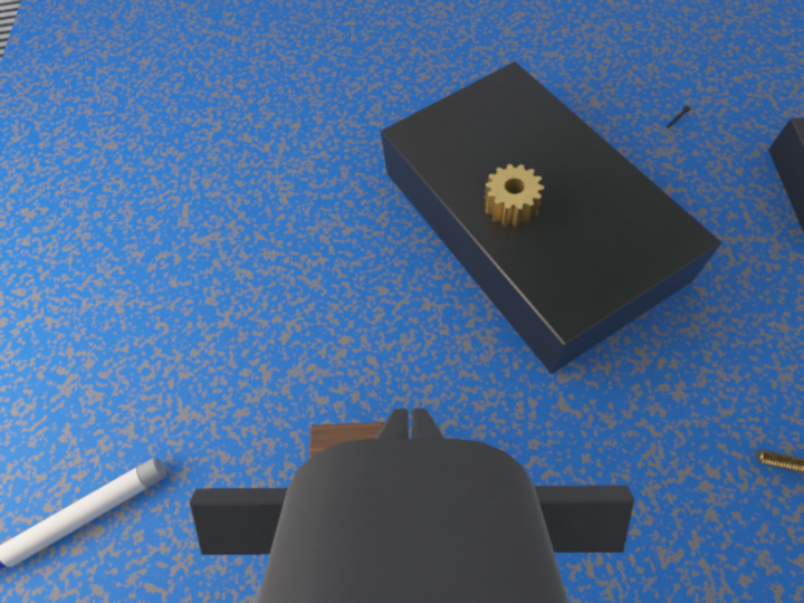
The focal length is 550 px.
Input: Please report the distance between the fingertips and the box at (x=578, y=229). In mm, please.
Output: roughly 202 mm
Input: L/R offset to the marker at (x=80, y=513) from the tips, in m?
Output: 0.187 m to the left
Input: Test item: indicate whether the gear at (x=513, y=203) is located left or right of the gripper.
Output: right
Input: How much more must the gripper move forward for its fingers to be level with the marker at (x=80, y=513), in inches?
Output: roughly 3.3 in
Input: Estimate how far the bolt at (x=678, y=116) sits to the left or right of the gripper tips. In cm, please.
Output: 21.1 cm to the right
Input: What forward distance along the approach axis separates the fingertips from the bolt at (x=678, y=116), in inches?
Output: roughly 11.8 in
